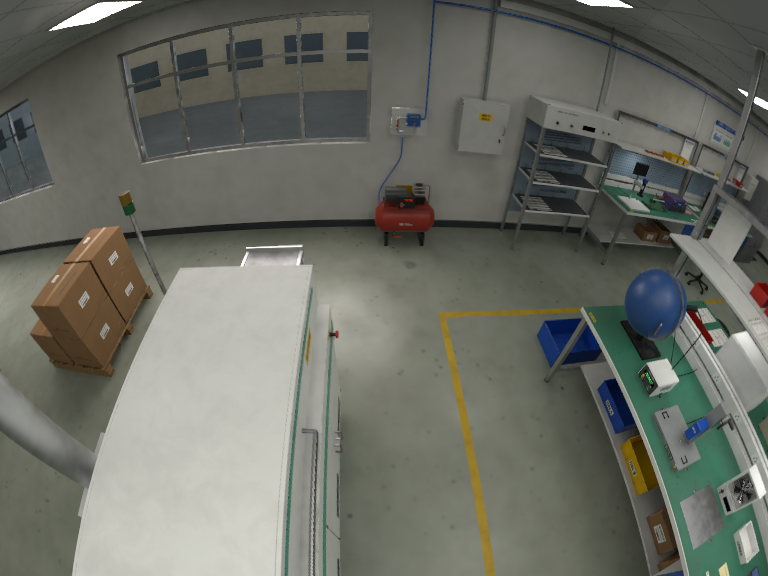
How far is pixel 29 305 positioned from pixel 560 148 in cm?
701.2

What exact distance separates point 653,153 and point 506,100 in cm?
218.5

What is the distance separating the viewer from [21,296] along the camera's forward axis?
2.84m

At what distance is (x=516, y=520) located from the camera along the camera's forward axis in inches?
65.56

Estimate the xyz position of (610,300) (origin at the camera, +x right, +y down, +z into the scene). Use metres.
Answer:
(2.534, 0.140, 3.199)

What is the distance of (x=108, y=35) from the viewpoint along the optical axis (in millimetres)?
2025

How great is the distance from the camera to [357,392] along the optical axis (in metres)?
2.38

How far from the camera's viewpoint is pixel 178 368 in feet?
3.40

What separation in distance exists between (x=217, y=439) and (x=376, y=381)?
1.68 metres

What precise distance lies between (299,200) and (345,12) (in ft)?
7.01

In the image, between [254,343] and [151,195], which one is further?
[151,195]

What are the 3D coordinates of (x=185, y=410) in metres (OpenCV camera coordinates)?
(-0.645, 0.398, 0.920)

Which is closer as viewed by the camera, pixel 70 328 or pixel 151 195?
pixel 70 328

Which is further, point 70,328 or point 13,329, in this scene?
point 13,329

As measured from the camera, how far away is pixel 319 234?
12.717 ft

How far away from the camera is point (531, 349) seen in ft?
8.88

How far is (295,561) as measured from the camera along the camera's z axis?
752 millimetres

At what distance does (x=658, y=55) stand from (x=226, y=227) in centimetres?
584.3

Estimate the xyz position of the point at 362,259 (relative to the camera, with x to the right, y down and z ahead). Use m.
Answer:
(-0.226, -0.300, 3.545)

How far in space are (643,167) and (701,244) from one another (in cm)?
212.7

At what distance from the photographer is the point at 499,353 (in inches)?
105.36

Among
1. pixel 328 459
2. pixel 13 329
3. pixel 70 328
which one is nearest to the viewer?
pixel 328 459

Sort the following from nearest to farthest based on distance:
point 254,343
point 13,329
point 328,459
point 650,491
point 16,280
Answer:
point 254,343 < point 328,459 < point 650,491 < point 13,329 < point 16,280
